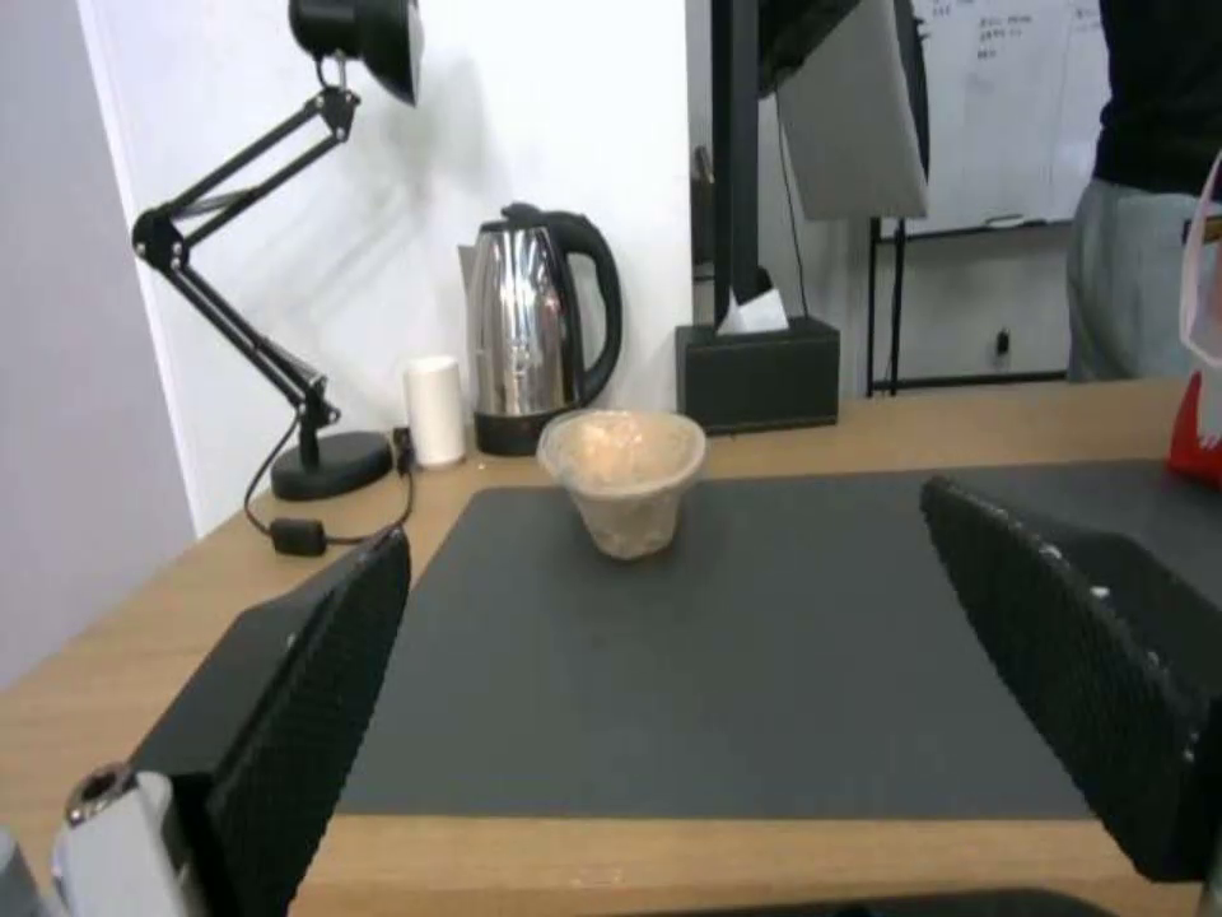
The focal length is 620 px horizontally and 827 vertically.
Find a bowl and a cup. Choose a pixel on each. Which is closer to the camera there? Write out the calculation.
Bowl: at (625, 466), depth ≈ 61.3 cm
Cup: at (430, 377), depth ≈ 73.6 cm
Compare the depths: 61.3 < 73.6
Closer: bowl
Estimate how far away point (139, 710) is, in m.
0.394
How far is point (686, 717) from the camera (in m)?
0.346
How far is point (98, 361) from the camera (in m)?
0.854
